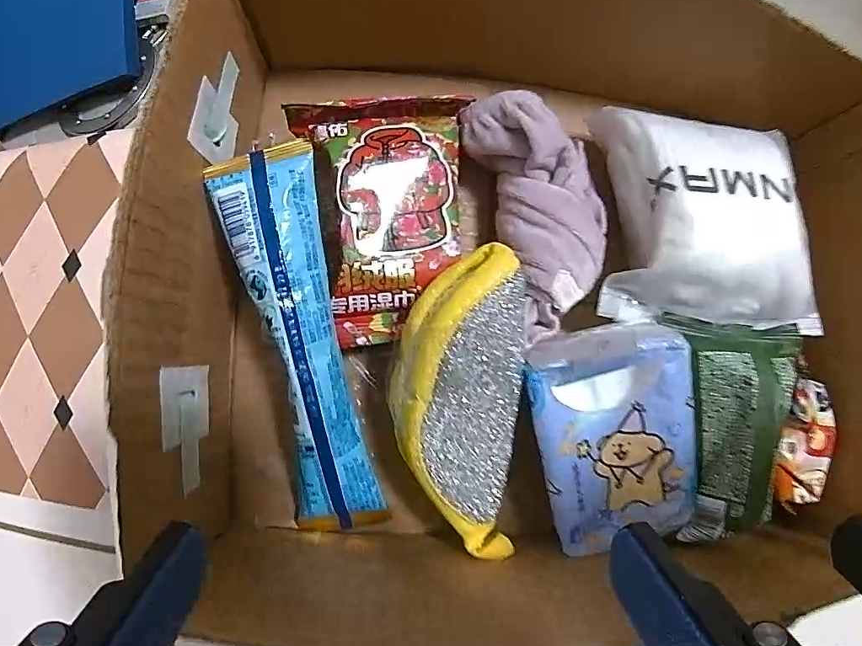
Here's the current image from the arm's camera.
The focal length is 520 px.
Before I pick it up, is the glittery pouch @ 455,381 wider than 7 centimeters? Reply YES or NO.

NO

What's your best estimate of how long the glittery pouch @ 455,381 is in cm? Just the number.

10.7

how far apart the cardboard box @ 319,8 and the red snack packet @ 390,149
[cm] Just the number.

7.8

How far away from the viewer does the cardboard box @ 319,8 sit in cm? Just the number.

18.6

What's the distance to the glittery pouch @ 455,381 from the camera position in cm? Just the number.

19.2

